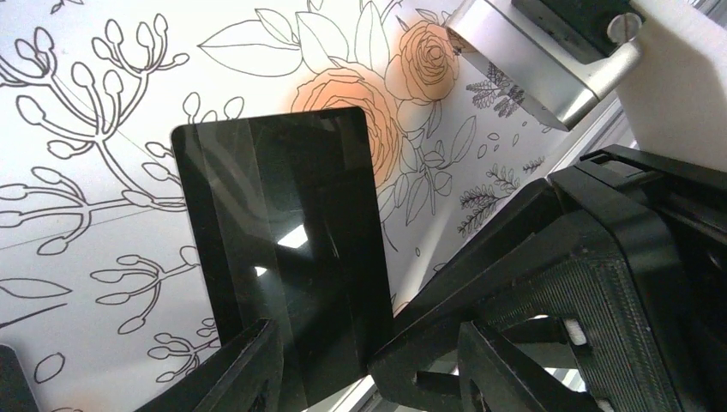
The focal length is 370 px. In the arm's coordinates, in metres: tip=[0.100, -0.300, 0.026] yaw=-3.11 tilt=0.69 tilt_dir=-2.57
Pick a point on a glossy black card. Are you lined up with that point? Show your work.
Glossy black card: at (276, 171)
Where the gripper would land if it went straight down: (332, 313)
Gap right in the image ~ -0.016 m
Gap up in the image ~ 0.044 m
Image right, in the arm's axes = (cos(yaw), sin(yaw)) = (cos(-3.11), sin(-3.11)) = (-1.000, -0.032)
Image up, in the arm's axes = (-sin(yaw), cos(yaw)) = (0.032, -1.000)
Move = gap right * image right + gap up * image up = -0.016 * (-1.000, -0.032) + 0.044 * (0.032, -1.000) = (0.017, -0.043) m
Goal = tip + move = (0.100, -0.300) + (0.017, -0.043) = (0.117, -0.343) m
Length of the move = sqrt(0.017**2 + (-0.043)**2) = 0.046 m
Lined up (within 0.02 m)? 0.046 >= 0.02, so no
